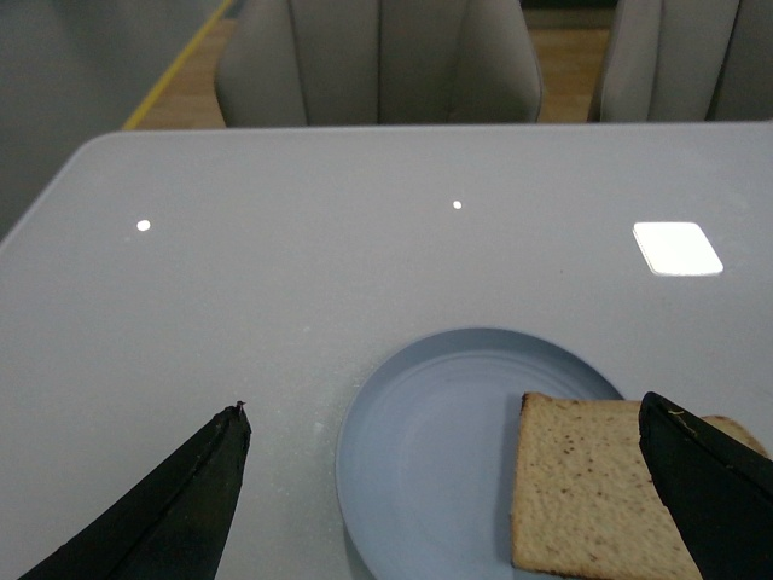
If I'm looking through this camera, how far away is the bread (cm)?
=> 26.0
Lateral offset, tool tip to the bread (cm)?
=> 10.1 to the right
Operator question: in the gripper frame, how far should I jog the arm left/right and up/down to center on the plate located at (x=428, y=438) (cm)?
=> 1.9 to the right, 17.7 down
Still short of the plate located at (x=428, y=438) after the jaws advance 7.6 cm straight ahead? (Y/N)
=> Y
